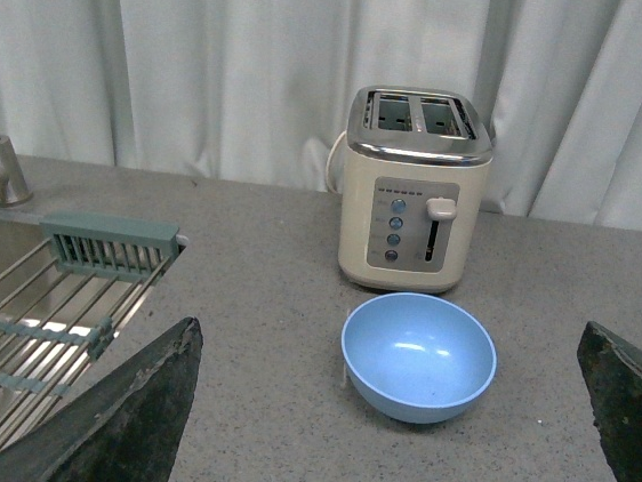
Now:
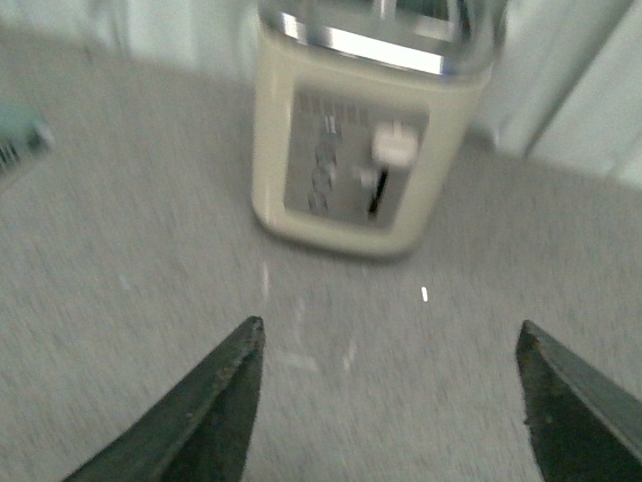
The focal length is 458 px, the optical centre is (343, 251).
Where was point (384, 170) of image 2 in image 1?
[434, 229]
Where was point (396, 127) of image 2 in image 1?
[440, 199]
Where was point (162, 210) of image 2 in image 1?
[276, 279]
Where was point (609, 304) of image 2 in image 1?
[611, 310]
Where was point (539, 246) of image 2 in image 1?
[550, 276]
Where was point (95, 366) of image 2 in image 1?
[262, 374]
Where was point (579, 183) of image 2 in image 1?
[573, 230]
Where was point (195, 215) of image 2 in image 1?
[299, 279]
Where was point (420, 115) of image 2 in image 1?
[454, 190]
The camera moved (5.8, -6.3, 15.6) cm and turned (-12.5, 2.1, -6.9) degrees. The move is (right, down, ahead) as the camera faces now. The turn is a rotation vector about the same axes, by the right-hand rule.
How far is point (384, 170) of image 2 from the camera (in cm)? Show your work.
In image 1: (434, 229)
Lens distortion: small
With the camera's turn undone = (434, 229) rotated by (12.5, -2.1, 6.9) degrees = (427, 137)
Shift in x = 427 - 384 = 43 px
Pixels from centre = 427 - 343 = 84 px
Depth = (focal length * move right - pixels from centre * move ahead) / shift = (458 * 5.8 - 84 * 15.6) / 43 = (2656.4 - 1310.4) / 43 = 1346 / 43 = 31.3 cm
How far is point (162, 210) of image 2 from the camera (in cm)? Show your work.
In image 1: (276, 279)
Lens distortion: small
With the camera's turn undone = (276, 279) rotated by (12.5, -2.1, 6.9) degrees = (261, 169)
Shift in x = 261 - 162 = 99 px
Pixels from centre = 261 - 343 = -82 px
Depth = (focal length * move right - pixels from centre * move ahead) / shift = (458 * 5.8 - (-82) * 15.6) / 99 = (2656.4 - (-1279.2)) / 99 = 3935.6 / 99 = 39.8 cm
